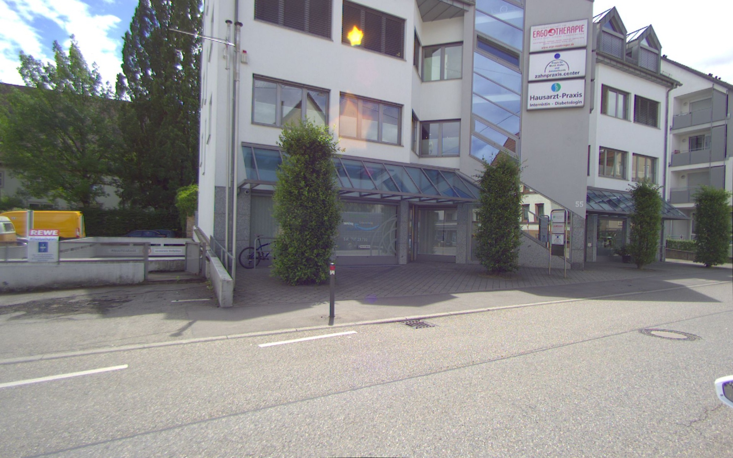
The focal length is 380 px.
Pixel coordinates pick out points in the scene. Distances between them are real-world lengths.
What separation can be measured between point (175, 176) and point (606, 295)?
121 ft

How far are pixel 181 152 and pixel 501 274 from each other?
37182 mm

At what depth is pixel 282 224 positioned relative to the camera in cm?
938

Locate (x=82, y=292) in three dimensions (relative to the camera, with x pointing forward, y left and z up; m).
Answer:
(7.58, 5.78, -1.18)

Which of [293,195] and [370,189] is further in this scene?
[370,189]

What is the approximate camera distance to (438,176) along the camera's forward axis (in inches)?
605

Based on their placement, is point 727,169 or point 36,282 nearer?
point 36,282

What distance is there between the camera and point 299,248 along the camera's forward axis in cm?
919

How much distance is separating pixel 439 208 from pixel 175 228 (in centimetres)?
2798

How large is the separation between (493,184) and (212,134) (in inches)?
356

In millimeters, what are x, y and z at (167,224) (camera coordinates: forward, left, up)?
(34380, 18458, 599)

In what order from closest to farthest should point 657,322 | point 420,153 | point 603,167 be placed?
1. point 657,322
2. point 420,153
3. point 603,167

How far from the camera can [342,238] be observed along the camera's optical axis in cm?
1394

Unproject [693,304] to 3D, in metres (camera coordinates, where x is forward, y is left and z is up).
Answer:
(8.12, -7.00, -1.51)

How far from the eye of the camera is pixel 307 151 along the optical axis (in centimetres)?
928

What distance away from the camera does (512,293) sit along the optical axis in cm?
904

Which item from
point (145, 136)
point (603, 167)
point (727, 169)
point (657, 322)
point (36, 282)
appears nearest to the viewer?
point (657, 322)

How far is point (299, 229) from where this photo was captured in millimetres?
9109

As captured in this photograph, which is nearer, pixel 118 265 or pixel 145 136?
pixel 118 265

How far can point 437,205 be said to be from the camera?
16.5m

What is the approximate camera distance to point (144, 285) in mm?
8264

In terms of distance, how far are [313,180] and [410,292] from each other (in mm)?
3512

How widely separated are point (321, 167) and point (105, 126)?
111ft
